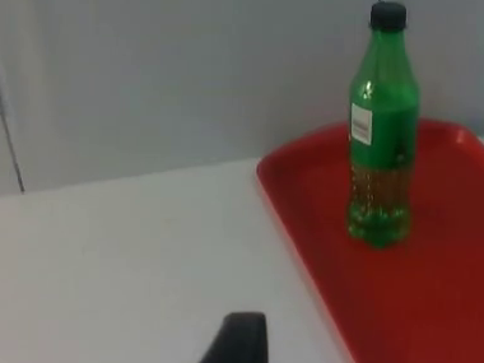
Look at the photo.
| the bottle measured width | 0.06 meters. |
